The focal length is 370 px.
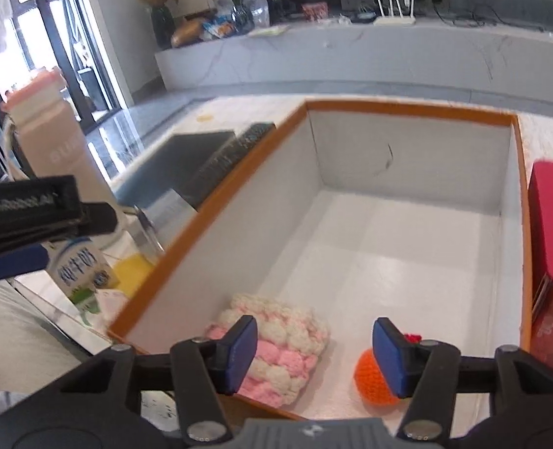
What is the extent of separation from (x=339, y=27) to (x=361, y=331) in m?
1.69

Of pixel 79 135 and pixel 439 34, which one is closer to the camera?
pixel 79 135

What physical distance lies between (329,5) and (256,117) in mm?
1544

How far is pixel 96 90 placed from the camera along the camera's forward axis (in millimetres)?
2497

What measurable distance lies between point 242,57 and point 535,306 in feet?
6.93

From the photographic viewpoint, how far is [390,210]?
36.5 centimetres

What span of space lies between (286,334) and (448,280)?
14.6 centimetres

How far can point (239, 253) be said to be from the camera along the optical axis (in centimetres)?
29.3

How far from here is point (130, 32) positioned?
2.23 meters

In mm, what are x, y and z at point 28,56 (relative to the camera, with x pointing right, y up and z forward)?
(-2034, 1358, 2238)

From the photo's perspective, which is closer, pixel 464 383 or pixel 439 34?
pixel 464 383

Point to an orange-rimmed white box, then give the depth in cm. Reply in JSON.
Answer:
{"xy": [420, 221], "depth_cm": 34.4}

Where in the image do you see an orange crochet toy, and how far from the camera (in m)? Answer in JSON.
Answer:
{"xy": [368, 372], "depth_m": 0.209}

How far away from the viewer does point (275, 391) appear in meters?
0.23

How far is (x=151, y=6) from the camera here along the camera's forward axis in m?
2.10

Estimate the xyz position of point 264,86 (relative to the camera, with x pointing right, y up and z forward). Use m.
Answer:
(-0.080, 0.785, 1.991)

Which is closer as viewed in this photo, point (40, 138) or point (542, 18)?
point (40, 138)

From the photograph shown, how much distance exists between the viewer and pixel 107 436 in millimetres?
52

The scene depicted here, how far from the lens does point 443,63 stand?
4.699 ft
